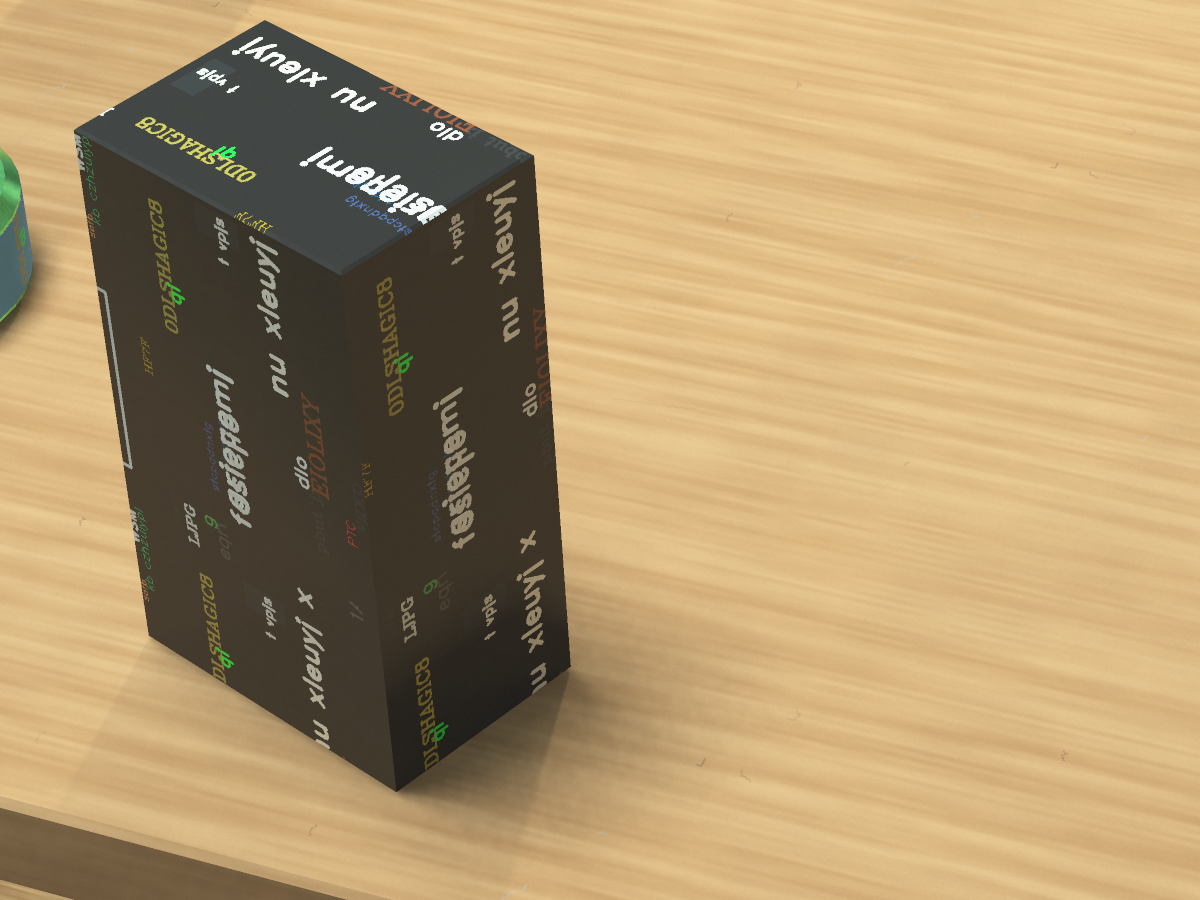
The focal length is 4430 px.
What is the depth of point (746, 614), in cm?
114.7
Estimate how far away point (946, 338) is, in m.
1.236
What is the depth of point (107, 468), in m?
1.209
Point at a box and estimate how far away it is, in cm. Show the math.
Location: (332, 396)
Opposite edges: (287, 31), (399, 789)
Apparent size = √((399 − 287)² + (789 − 31)²) = 766 px
True size ≈ 18.9 cm
Distance = focal length × true size / apparent size = 4430 × 18.9 / 766 = 109.3 cm
